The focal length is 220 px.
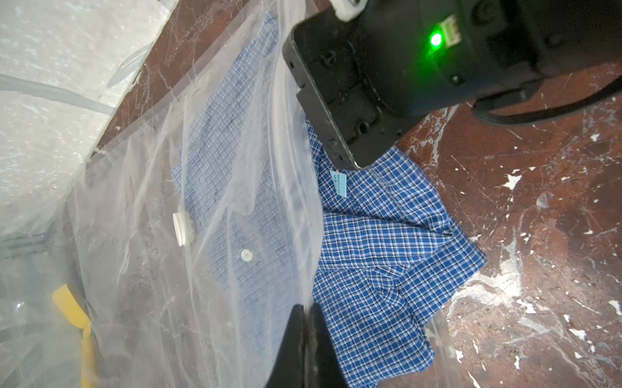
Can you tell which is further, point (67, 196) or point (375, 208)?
point (67, 196)

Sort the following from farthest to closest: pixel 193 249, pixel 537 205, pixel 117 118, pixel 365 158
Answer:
pixel 117 118 > pixel 193 249 > pixel 537 205 > pixel 365 158

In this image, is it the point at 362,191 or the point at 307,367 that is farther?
the point at 362,191

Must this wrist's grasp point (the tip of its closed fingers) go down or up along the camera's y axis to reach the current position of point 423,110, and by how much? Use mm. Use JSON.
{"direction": "up", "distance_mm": 85}

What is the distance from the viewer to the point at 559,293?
15.7 cm

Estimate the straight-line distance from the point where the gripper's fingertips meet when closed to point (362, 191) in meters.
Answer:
0.114

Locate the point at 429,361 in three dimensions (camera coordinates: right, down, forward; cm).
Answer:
(9.5, 12.7, 17.4)

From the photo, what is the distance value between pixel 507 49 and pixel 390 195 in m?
0.123

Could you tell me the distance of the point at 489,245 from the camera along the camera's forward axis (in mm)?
172

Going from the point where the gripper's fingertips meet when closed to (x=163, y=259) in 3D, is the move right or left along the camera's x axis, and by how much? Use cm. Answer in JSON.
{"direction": "left", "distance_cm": 21.3}

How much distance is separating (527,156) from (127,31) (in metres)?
0.485

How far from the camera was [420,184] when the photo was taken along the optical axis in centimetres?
17.4

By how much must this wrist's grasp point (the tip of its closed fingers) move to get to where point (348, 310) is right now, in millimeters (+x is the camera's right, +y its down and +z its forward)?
(35, 51, 103)

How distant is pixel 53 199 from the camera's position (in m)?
0.439

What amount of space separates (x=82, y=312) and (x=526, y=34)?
65.4 centimetres

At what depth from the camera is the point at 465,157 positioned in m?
0.175

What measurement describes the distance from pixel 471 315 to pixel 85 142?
2.003ft

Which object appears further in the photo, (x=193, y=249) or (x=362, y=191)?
(x=193, y=249)

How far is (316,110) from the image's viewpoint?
0.107 metres

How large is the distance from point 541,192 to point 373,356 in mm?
177

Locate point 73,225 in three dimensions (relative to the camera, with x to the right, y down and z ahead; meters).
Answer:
(-0.457, 0.060, 0.419)

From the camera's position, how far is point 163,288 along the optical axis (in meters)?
0.319

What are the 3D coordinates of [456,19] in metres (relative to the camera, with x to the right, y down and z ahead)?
(0.047, -0.052, 0.070)

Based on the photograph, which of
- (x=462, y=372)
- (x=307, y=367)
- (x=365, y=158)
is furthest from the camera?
(x=462, y=372)

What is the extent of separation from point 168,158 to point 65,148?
25.0 centimetres

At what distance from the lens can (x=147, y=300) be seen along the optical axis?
1.098 feet

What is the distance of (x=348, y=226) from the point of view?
18.9 cm
